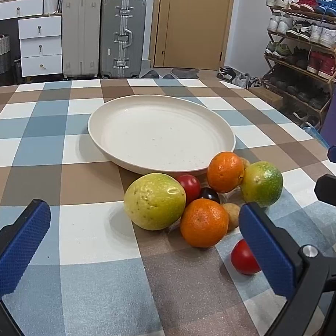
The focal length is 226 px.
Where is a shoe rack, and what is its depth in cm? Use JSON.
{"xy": [306, 41], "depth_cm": 133.1}
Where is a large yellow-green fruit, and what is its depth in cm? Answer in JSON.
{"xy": [155, 201], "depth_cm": 18.8}
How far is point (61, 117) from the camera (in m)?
0.40
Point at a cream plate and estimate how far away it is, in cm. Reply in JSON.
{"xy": [161, 130], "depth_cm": 37.8}
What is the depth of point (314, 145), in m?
0.40
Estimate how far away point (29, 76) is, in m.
1.75
